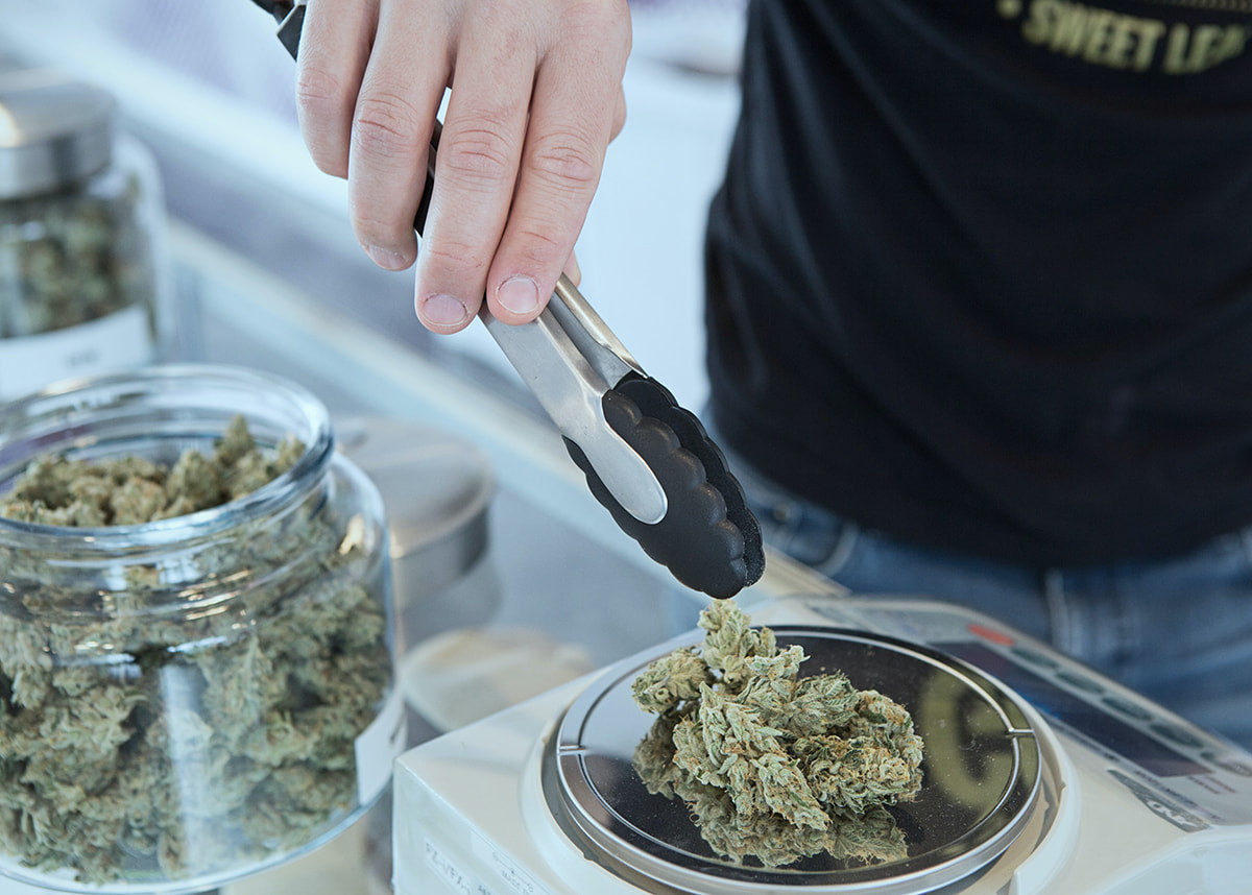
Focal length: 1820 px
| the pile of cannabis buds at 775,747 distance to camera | 15.8 in |
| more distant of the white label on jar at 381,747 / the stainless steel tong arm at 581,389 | the white label on jar |
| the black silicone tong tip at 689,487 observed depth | 15.8 in |
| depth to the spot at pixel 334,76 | 17.5 in |
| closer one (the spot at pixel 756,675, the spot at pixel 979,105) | the spot at pixel 756,675 |
